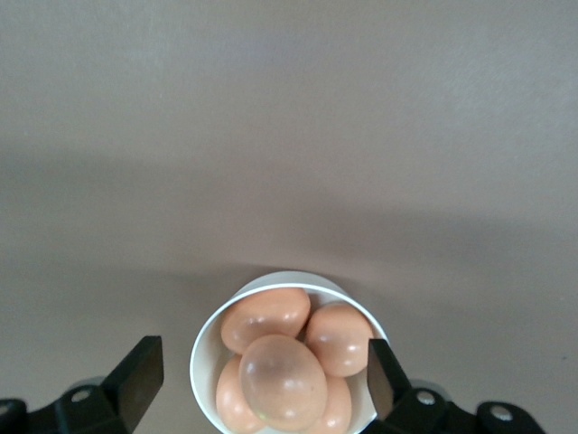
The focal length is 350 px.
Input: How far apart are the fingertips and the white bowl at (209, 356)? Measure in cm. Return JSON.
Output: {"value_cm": 7.7}
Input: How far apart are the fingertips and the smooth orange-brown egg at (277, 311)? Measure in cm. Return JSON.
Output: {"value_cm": 4.4}
